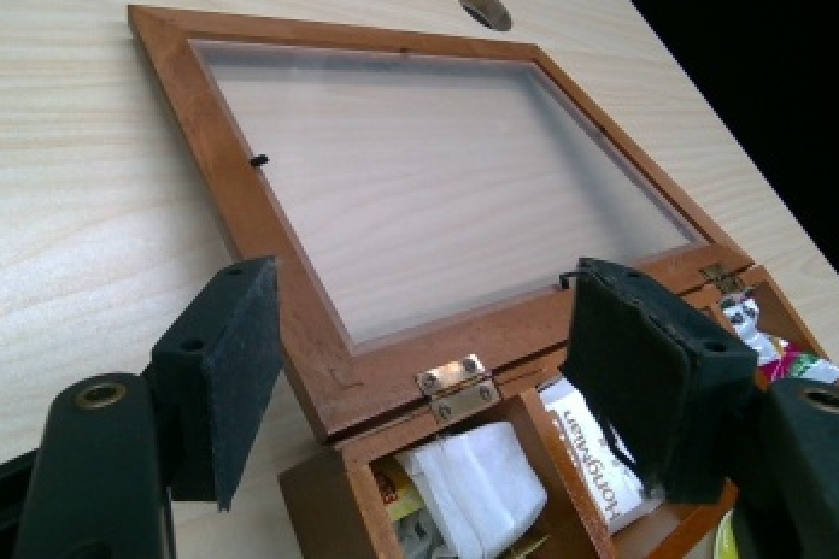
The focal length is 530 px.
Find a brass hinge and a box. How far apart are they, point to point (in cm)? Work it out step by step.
Brass hinge: pixel (459, 386), depth: about 15.1 cm
Box: pixel (415, 165), depth: about 26.6 cm
Gap in the image plane: about 8.7 cm
Depth gap = 26.6 - 15.1 = 11.5 cm
Total distance = sqrt(gap in the image plane^2 + depth gap^2) = sqrt(8.7^2 + 11.5^2) = 14.4 cm
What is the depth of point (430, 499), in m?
0.135
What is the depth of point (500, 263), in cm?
25.8
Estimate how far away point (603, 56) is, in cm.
43.9
